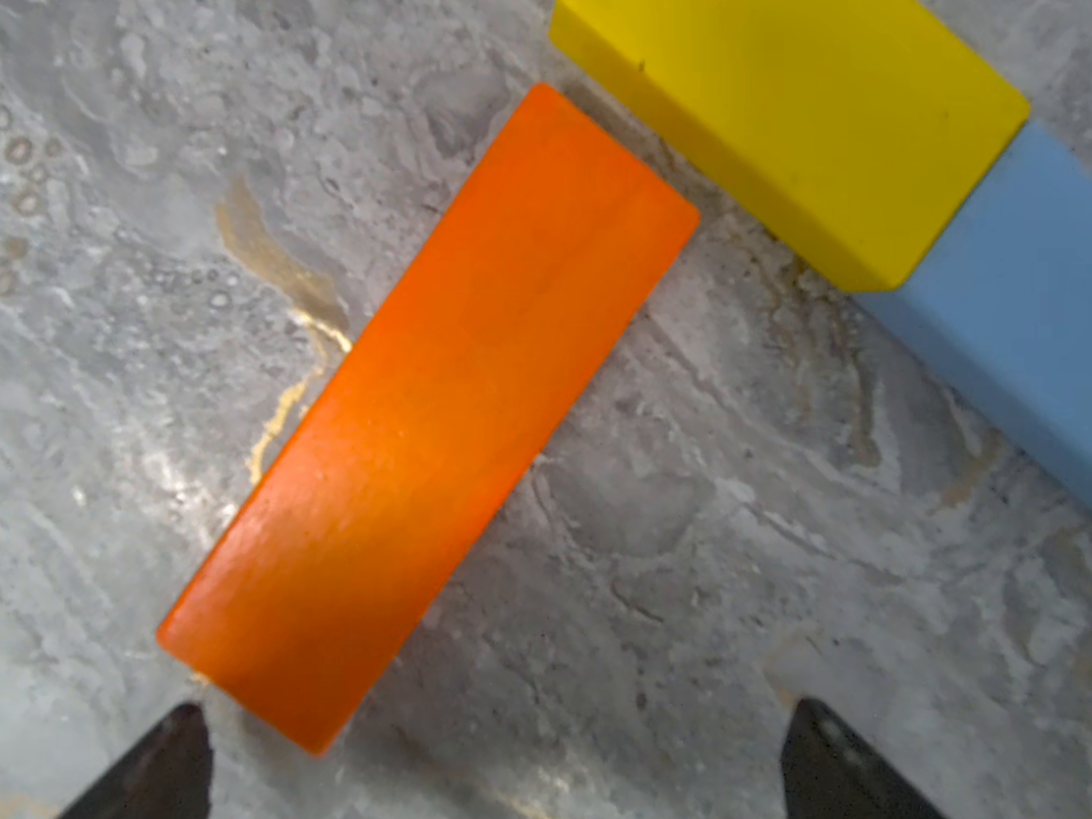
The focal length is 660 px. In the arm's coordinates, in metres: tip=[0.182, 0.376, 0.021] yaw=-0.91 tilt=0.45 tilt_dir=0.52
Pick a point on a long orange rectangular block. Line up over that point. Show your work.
Long orange rectangular block: pixel (490, 336)
Where the gripper would land: (502, 696)
Error right in the picture ≈ -0.003 m
Error up in the picture ≈ 0.054 m
Picture right, in the arm's axes = (cos(yaw), sin(yaw)) = (cos(-0.91), sin(-0.91)) = (0.614, -0.790)
Picture up, in the arm's axes = (-sin(yaw), cos(yaw)) = (0.790, 0.614)
Move = error right × picture right + error up × picture up = -0.003 × (0.614, -0.790) + 0.054 × (0.790, 0.614) = (0.041, 0.036) m
Goal = tip + move = (0.182, 0.376) + (0.041, 0.036) = (0.223, 0.412) m
Length of the move = √(0.041² + 0.036²) = 0.055 m
Lined up before the move (within 0.02 m)? 0.055 ≥ 0.02, so no
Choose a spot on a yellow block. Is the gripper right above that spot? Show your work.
Yellow block: pixel (733, 20)
Where the gripper would land: (502, 696)
Error right in the picture ≈ 0.029 m
Error up in the picture ≈ 0.094 m
Picture right, in the arm's axes = (cos(yaw), sin(yaw)) = (cos(-0.91), sin(-0.91)) = (0.614, -0.790)
Picture up, in the arm's axes = (-sin(yaw), cos(yaw)) = (0.790, 0.614)
Move = error right × picture right + error up × picture up = 0.029 × (0.614, -0.790) + 0.094 × (0.790, 0.614) = (0.092, 0.035) m
Goal = tip + move = (0.182, 0.376) + (0.092, 0.035) = (0.274, 0.411) m
Length of the move = √(0.092² + 0.035²) = 0.098 m
Lined up (within 0.02 m)? 0.098 ≥ 0.02, so no
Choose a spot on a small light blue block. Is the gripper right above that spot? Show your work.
Small light blue block: pixel (1055, 311)
Where the gripper would land: (502, 696)
Error right in the picture ≈ 0.076 m
Error up in the picture ≈ 0.059 m
Picture right, in the arm's axes = (cos(yaw), sin(yaw)) = (cos(-0.91), sin(-0.91)) = (0.614, -0.790)
Picture up, in the arm's axes = (-sin(yaw), cos(yaw)) = (0.790, 0.614)
Move = error right × picture right + error up × picture up = 0.076 × (0.614, -0.790) + 0.059 × (0.790, 0.614) = (0.093, -0.024) m
Goal = tip + move = (0.182, 0.376) + (0.093, -0.024) = (0.275, 0.352) m
Length of the move = √(0.093² + (-0.024)²) = 0.096 m
Lined up (within 0.02 m)? 0.096 ≥ 0.02, so no
